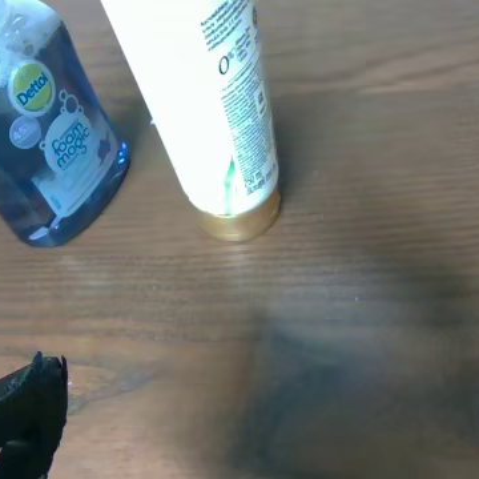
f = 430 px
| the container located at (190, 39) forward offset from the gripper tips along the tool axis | 0.071 m. |
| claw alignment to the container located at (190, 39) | Left 0.026 m, then up 0.072 m. |
